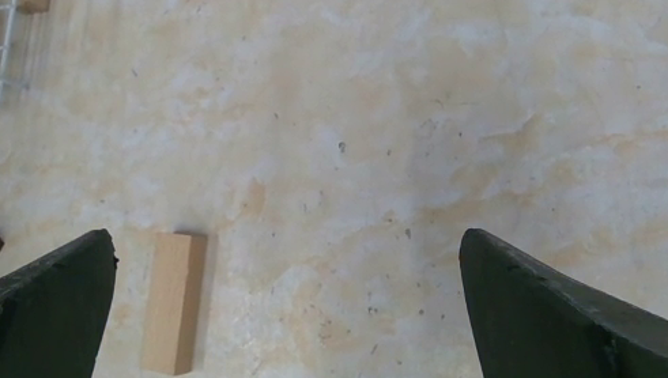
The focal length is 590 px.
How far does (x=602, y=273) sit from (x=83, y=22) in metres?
0.35

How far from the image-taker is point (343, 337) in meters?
0.29

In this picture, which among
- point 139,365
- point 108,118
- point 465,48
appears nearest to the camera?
point 465,48

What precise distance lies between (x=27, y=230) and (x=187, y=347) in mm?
158

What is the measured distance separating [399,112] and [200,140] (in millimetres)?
121

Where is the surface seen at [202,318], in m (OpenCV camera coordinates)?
(-0.074, 0.072, 0.326)

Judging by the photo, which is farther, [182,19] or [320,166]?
[182,19]

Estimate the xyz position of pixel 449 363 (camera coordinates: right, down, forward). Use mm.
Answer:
(51, 78, 271)

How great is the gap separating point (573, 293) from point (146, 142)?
30.4cm

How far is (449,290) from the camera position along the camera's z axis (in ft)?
0.90

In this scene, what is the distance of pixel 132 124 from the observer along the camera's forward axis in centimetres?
36.6

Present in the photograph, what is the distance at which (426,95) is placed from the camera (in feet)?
0.95

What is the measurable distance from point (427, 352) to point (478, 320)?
5.70 inches

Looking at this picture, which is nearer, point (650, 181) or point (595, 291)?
point (595, 291)

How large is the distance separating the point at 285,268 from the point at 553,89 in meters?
0.16

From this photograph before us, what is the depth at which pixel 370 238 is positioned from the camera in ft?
0.96

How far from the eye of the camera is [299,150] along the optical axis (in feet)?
1.04

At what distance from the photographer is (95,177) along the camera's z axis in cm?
37.3

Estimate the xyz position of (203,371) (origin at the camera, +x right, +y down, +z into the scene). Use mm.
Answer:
(-72, 99, 322)

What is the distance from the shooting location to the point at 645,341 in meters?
0.08

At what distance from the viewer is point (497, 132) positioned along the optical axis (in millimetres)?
275

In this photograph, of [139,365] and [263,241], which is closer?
[263,241]

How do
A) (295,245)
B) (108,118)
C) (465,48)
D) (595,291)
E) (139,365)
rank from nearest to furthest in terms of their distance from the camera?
(595,291) → (465,48) → (295,245) → (139,365) → (108,118)
